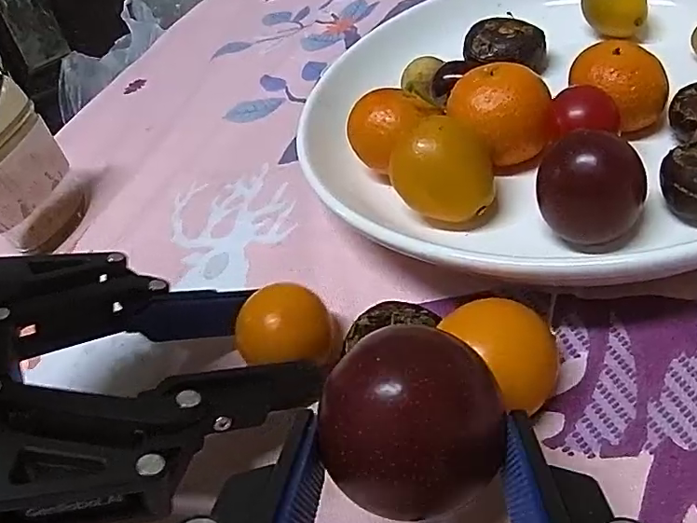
To push the orange fruit @ (282, 324) away from the lidded jar, should I put my hand on the right or left side of the orange fruit @ (282, 324), as seen from the camera?
Left.
In pixel coordinates, is x of the lidded jar minus x of the orange fruit @ (282, 324) negative or positive?
Negative.
First claim: the orange fruit @ (282, 324) is closer to the camera than the dark red plum. Second claim: the dark red plum is closer to the camera than the orange fruit @ (282, 324). Which should be rejected, the second claim or the first claim?
The first claim.
